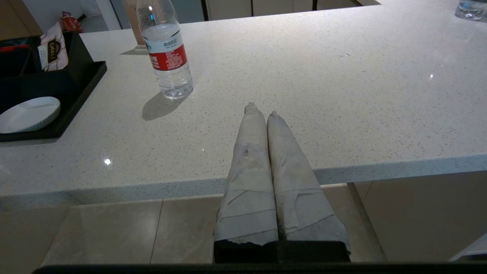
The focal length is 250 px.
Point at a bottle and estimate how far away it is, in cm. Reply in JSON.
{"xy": [166, 49], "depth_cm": 40.4}
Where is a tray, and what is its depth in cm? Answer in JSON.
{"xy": [57, 99], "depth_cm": 48.1}
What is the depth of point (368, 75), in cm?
47.8
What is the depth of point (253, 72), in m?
0.518
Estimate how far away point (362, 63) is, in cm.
50.9
